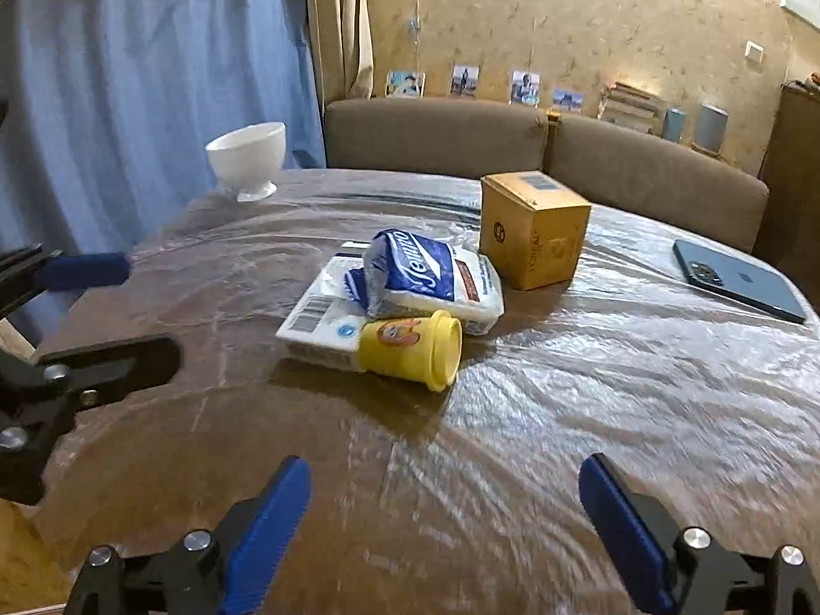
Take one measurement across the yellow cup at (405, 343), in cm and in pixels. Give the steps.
Actual size ≈ 4.6 cm
Edges: (361, 333), (460, 356)
Apparent size = √((460 - 361)² + (356 - 333)²) = 102 px
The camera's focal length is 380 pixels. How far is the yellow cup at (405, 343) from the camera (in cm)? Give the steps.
Distance = focal length × actual size / apparent size = 380 × 4.6 / 102 = 17.1 cm
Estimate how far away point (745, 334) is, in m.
0.20
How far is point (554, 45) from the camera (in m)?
1.09
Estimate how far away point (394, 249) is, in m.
0.18
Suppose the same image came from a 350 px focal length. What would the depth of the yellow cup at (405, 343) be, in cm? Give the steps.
Distance = focal length × actual size / apparent size = 350 × 4.6 / 102 = 15.8 cm
